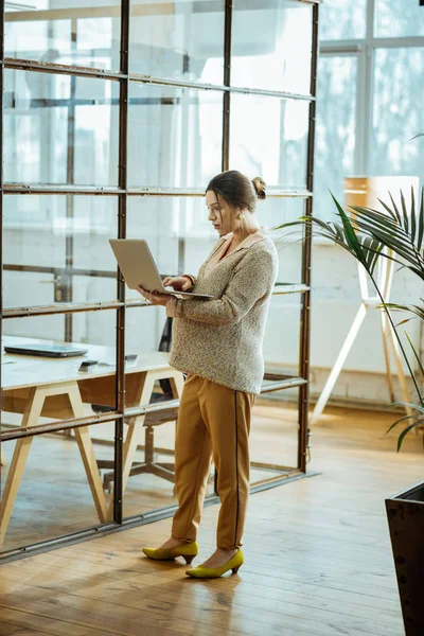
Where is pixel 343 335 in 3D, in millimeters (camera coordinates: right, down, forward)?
(870, 115, 9473)

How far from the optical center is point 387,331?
866 cm

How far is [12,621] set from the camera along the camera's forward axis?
4309 mm

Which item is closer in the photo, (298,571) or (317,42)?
(298,571)

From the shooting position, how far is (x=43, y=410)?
5.19 meters

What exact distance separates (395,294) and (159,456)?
3754 millimetres

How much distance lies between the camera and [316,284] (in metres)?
9.63

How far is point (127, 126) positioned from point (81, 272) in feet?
1.93

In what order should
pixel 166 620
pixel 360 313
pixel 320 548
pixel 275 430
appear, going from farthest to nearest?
pixel 360 313, pixel 275 430, pixel 320 548, pixel 166 620

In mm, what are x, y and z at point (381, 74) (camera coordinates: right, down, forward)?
(1107, -1592, 9412)

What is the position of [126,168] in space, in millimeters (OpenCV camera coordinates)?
(-324, -570, 5466)

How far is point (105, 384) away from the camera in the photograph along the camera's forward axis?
5512 millimetres

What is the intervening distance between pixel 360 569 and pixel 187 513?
25.3 inches

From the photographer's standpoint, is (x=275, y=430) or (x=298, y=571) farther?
(x=275, y=430)

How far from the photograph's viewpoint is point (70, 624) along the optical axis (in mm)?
4291

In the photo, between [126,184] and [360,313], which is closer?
[126,184]

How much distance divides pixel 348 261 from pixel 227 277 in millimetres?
4776

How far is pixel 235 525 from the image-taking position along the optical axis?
16.1ft

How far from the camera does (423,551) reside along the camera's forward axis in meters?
3.78

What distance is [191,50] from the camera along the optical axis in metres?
5.84

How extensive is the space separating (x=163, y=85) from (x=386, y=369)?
3844mm

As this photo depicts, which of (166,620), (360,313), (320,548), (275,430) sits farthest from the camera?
(360,313)

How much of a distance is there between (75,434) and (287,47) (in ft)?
7.10
